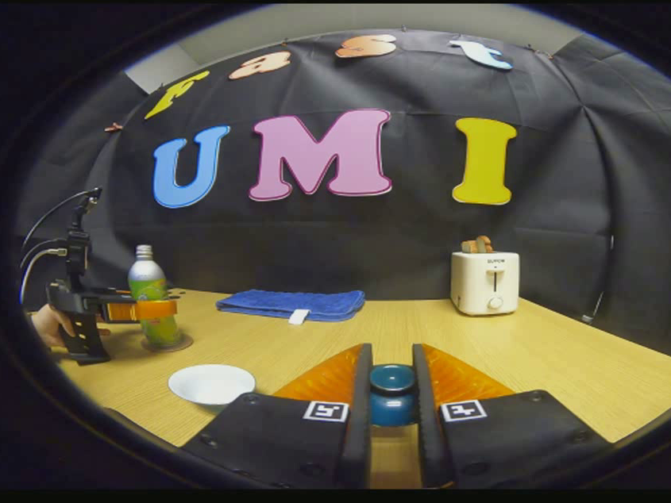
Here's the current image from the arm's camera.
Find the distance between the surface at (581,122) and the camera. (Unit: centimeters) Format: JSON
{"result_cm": 39.7}

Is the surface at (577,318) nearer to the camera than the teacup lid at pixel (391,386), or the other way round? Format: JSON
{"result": "teacup lid at pixel (391,386)"}

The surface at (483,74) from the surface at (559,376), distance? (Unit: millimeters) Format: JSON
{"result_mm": 857}

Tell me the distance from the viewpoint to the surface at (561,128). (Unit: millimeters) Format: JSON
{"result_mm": 432}

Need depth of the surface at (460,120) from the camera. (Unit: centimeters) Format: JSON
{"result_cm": 51.7}

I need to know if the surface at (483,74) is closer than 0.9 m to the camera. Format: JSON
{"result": true}

